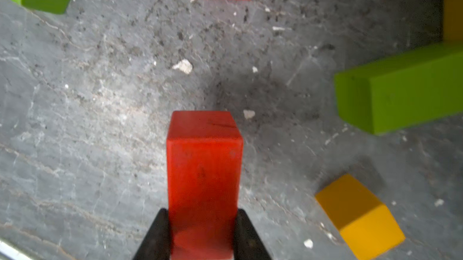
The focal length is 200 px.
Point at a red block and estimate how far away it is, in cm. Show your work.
Pixel: (204, 140)
Endpoints: (168, 186), (238, 186)
Apparent size = 238 - 168 = 70 px
Actual size ~ 2.8 cm
Distance = focal length * actual size / apparent size = 200 * 2.8 / 70 = 8.0 cm
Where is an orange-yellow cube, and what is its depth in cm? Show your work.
Pixel: (360, 216)
Endpoints: (339, 231), (381, 202)
Apparent size = sqrt((381 - 339)**2 + (231 - 202)**2) = 51 px
Actual size ~ 2.8 cm
Distance = focal length * actual size / apparent size = 200 * 2.8 / 51 = 11.0 cm
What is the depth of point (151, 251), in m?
0.067
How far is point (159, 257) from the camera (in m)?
0.070
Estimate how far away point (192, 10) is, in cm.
11.8
